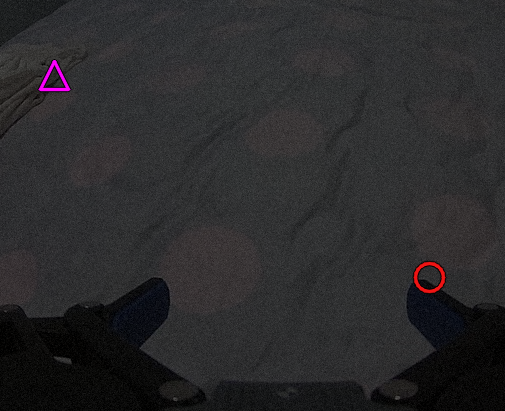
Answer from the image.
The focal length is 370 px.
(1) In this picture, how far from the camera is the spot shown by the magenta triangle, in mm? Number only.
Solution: 477
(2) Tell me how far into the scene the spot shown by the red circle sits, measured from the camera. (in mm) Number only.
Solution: 218
